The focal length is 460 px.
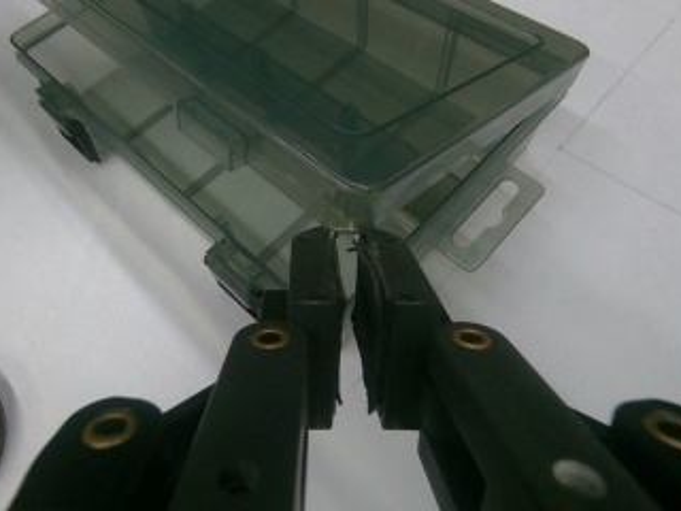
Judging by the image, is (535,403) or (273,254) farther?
(273,254)

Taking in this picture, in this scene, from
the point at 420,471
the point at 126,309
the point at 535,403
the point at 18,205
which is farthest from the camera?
the point at 18,205

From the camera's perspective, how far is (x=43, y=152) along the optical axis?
21.5 cm

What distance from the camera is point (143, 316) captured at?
17.7cm

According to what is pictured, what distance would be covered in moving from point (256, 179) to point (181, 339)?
75mm

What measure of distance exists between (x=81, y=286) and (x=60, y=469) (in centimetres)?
15.4

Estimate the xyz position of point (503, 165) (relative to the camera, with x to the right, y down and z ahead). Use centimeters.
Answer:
(5.4, -3.0, 15.9)

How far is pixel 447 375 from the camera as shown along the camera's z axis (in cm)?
6.8

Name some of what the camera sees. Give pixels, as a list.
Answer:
- box (316, 96)

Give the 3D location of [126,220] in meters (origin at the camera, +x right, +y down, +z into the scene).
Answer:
(-0.094, -0.015, 0.196)

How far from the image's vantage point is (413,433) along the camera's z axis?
0.156 meters

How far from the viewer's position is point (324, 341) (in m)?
0.076

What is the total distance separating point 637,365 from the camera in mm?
165

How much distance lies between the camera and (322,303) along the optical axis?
0.075 m

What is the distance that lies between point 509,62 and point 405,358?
0.148 m

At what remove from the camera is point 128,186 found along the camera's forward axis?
20.4 centimetres

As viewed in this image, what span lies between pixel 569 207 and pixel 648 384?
2.78 inches

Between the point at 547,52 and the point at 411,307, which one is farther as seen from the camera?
the point at 547,52
